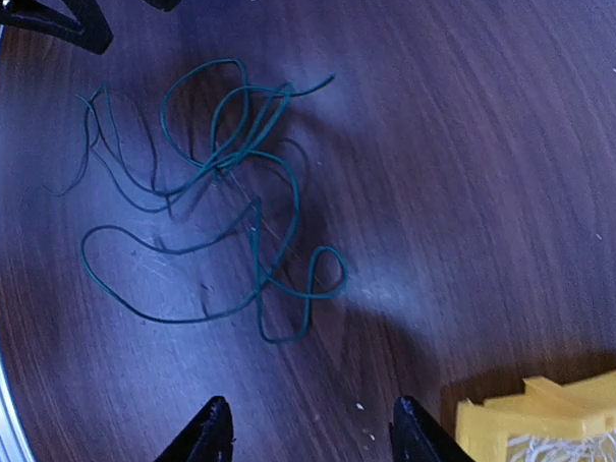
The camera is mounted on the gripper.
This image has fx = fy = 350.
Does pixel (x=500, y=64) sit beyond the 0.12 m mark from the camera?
yes

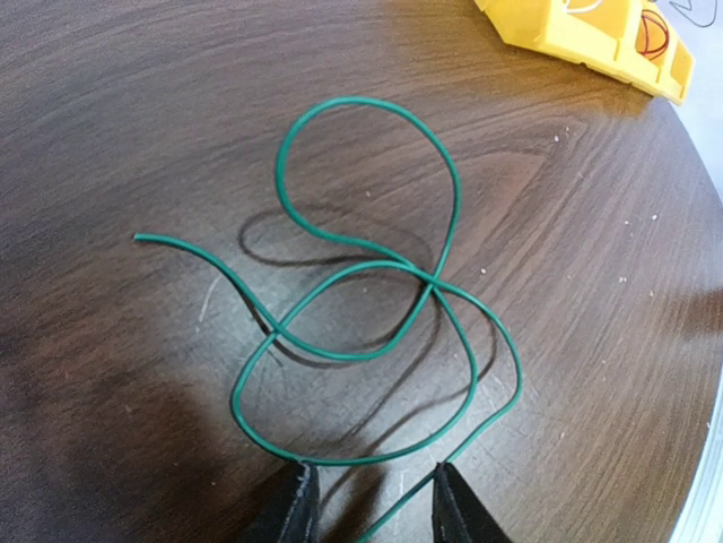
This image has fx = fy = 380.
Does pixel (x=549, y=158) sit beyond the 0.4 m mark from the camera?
no

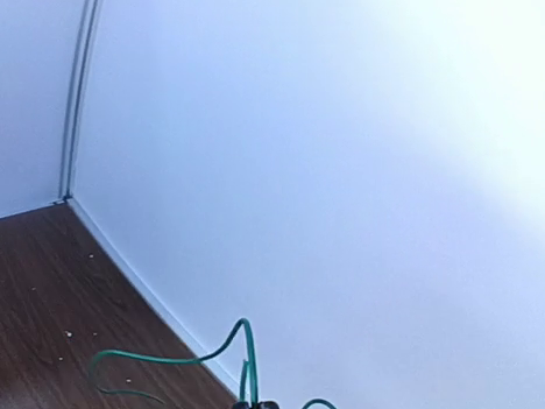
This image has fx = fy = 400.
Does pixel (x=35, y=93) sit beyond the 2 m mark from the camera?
no

